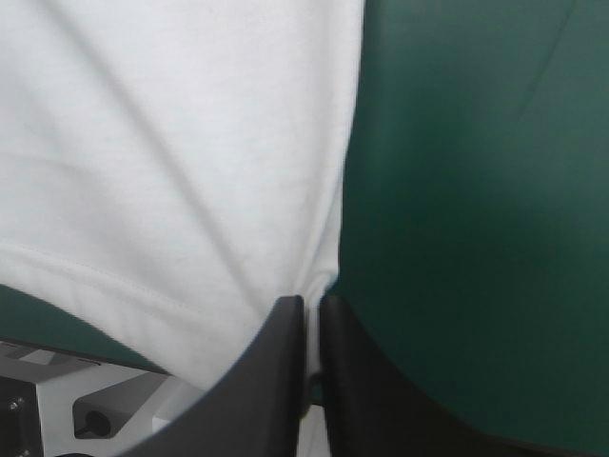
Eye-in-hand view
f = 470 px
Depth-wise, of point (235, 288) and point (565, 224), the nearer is point (565, 224).
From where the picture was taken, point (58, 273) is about 18.6 cm away.
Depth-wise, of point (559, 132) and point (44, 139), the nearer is point (559, 132).
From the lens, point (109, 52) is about 16.2 cm away.
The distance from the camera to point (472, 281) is 15.5 cm.
